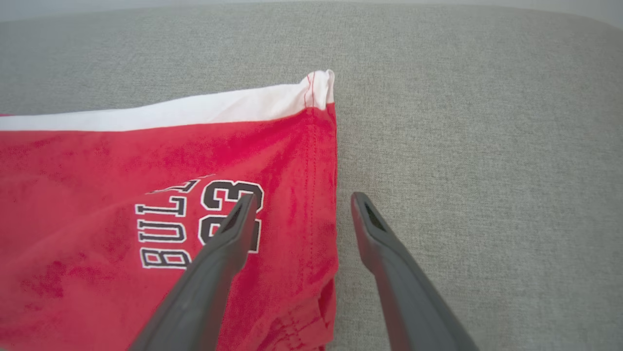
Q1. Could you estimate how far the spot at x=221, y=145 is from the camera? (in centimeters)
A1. Roughly 16.5 cm.

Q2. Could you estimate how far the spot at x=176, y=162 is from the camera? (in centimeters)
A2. Roughly 16.3 cm.

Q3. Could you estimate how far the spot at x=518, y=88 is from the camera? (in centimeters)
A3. Roughly 19.6 cm.

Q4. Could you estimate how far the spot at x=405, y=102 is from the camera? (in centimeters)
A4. Roughly 19.9 cm.

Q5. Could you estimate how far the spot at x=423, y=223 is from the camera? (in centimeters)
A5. Roughly 15.7 cm.

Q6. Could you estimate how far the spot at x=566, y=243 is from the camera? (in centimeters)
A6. Roughly 15.4 cm.

